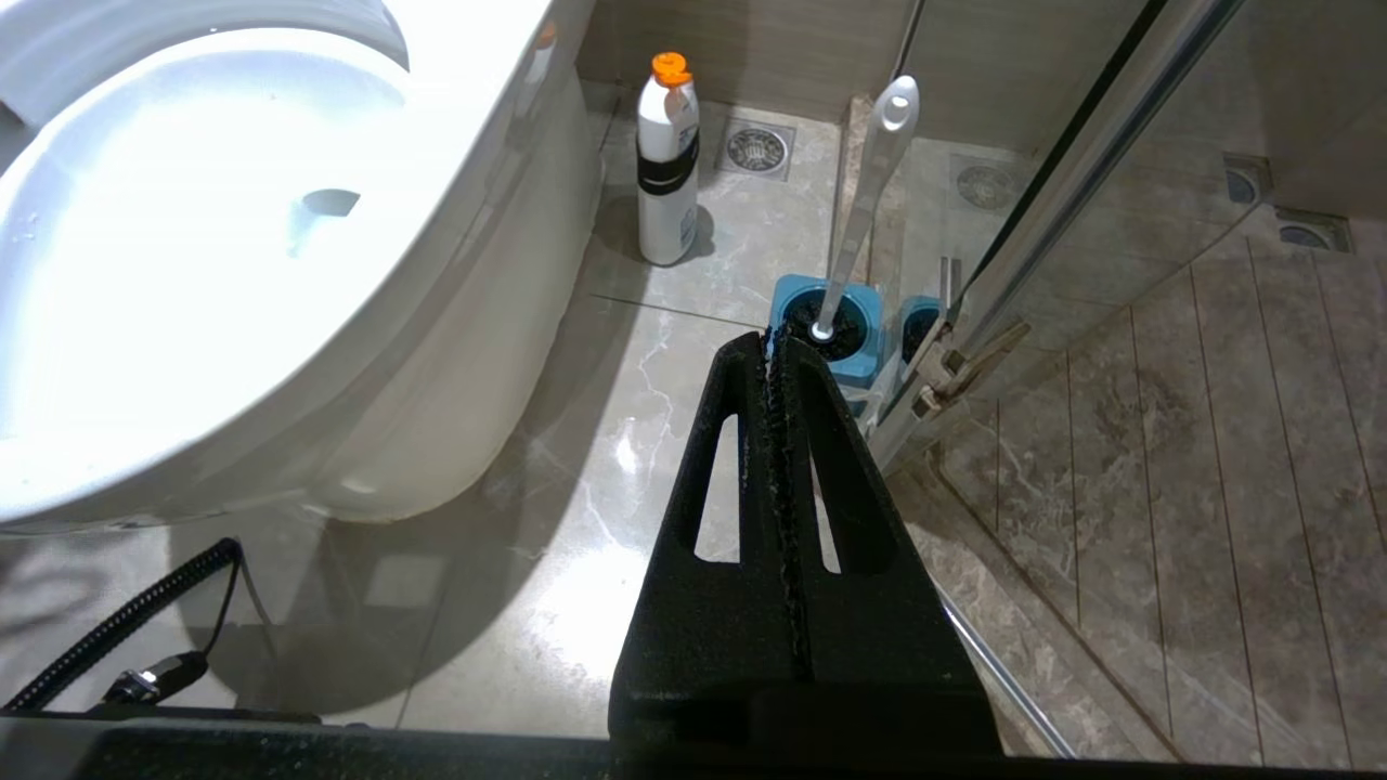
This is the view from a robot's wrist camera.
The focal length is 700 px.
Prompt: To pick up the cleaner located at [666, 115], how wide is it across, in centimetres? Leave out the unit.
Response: 6.2

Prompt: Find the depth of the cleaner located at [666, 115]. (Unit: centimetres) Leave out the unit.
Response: 65.2

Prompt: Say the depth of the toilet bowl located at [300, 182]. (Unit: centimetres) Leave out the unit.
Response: 59.8

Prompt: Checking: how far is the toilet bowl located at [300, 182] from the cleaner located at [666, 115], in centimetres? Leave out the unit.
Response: 32.5

